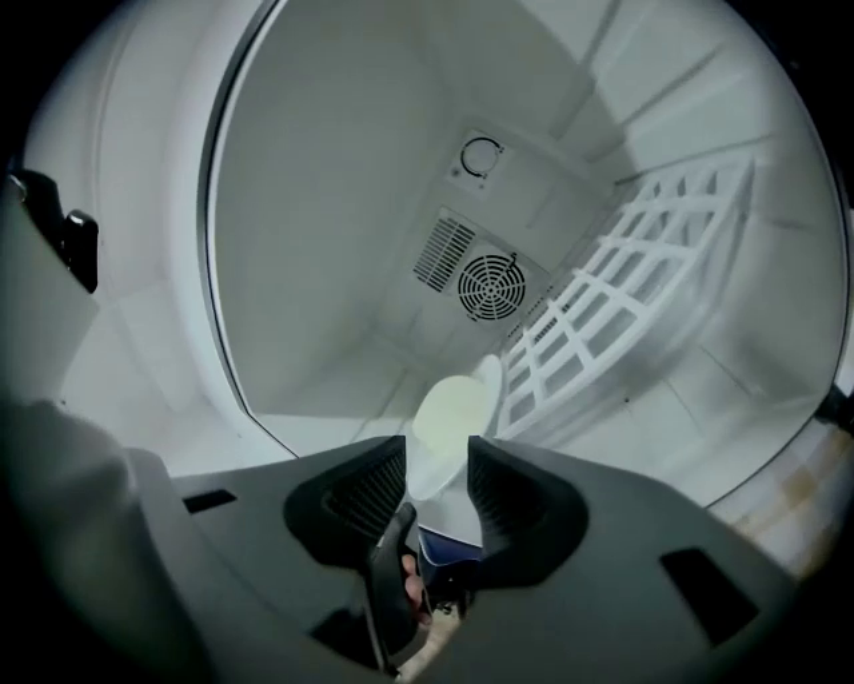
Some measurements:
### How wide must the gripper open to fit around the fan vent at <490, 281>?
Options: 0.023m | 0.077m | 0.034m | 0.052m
0.077m

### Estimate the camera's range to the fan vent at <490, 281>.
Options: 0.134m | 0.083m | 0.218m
0.218m

